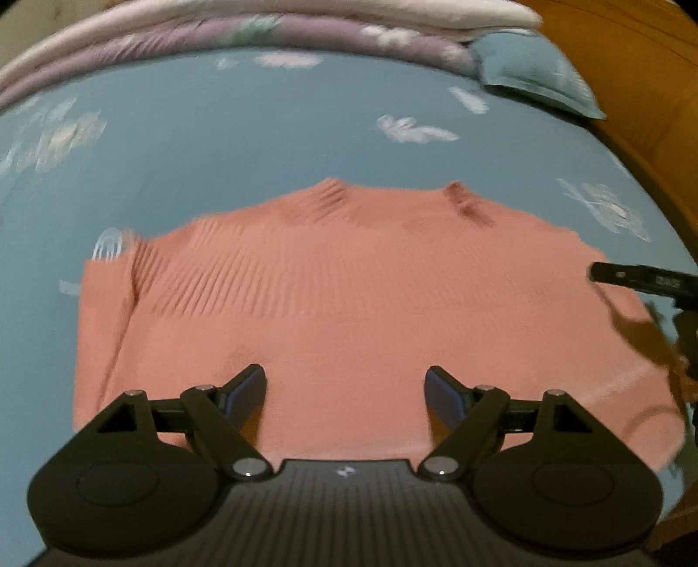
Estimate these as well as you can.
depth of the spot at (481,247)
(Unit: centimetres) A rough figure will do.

26 centimetres

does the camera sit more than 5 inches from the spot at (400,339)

yes

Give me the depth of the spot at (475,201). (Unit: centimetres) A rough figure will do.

29 centimetres

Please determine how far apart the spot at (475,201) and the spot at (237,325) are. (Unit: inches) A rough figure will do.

10 inches

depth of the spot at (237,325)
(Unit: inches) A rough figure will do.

7 inches

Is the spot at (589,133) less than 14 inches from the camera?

no

